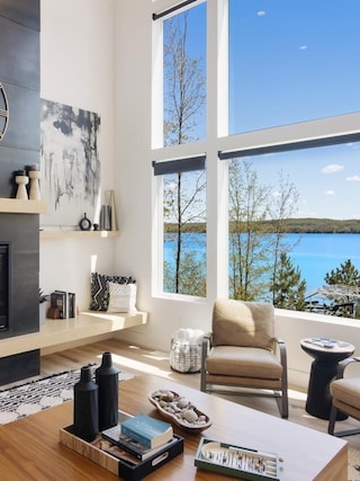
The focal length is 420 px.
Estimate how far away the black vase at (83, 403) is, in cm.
182.0
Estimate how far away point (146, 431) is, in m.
1.759
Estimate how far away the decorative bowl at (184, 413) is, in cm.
204.9
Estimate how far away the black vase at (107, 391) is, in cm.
188.4
